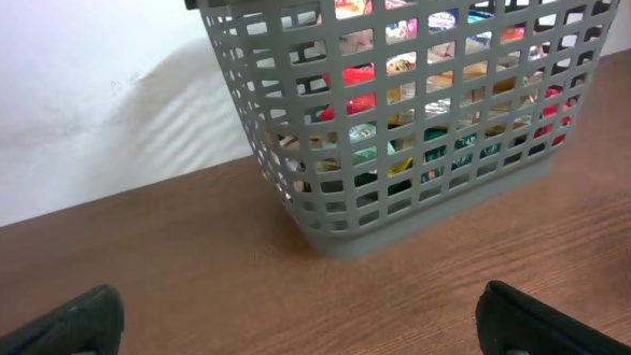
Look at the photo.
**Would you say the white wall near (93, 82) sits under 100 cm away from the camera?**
Yes.

